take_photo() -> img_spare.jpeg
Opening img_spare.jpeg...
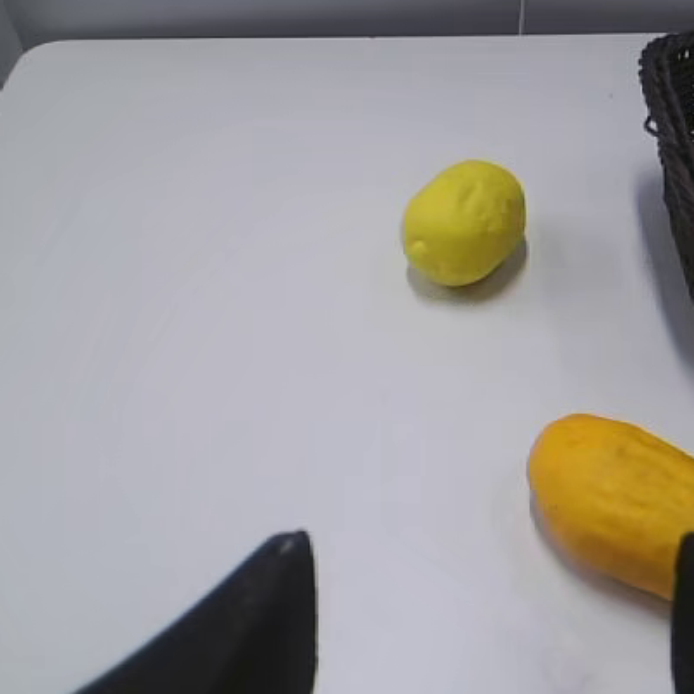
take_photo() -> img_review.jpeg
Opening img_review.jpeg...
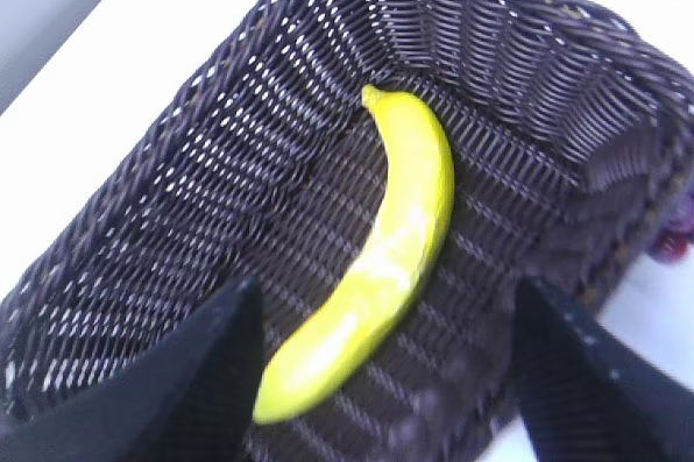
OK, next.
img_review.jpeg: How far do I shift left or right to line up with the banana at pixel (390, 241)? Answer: right by 0.5 centimeters
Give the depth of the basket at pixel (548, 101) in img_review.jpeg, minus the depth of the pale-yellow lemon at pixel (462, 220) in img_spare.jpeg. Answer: -16.3 centimeters
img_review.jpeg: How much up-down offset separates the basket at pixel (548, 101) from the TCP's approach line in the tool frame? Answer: up by 0.4 centimeters
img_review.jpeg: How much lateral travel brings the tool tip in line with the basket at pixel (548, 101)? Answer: right by 8.1 centimeters
